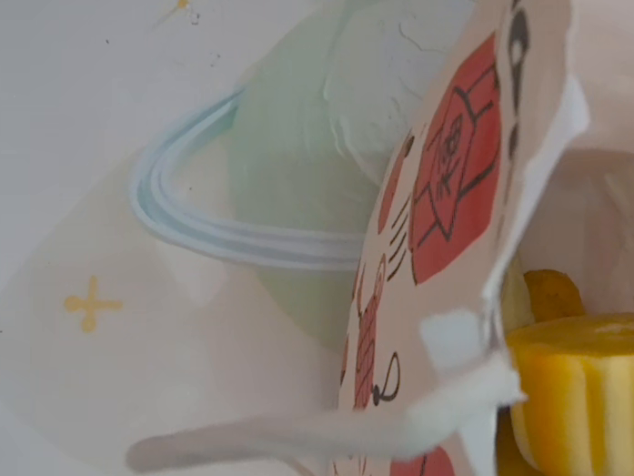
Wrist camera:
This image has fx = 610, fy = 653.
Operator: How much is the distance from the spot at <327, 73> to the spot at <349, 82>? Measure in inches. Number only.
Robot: 0.5
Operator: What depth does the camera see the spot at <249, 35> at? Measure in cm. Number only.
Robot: 33.0
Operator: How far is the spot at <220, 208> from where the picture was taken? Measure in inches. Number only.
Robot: 12.7
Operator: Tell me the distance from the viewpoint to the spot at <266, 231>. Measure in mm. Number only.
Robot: 322
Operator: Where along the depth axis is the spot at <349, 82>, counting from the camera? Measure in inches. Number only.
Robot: 12.9
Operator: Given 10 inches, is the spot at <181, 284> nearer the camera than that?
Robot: no
